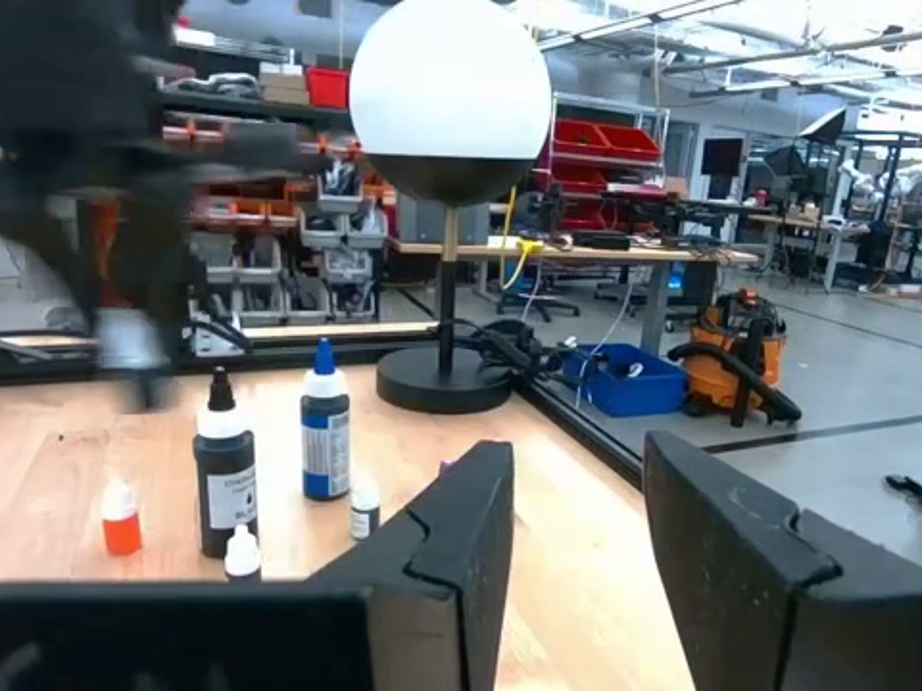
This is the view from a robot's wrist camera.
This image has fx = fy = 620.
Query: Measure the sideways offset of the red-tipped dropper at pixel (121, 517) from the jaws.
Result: 25.8 centimeters left, more or less.
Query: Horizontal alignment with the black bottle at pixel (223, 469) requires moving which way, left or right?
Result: Easy: left.
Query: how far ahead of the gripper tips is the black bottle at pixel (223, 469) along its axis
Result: Roughly 23.0 centimeters ahead of the tips.
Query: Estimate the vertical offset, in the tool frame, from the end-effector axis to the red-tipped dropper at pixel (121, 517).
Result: It's 17.6 centimeters down in the gripper's frame.
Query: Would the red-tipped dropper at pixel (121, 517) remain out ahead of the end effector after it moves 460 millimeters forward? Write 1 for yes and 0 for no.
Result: 0
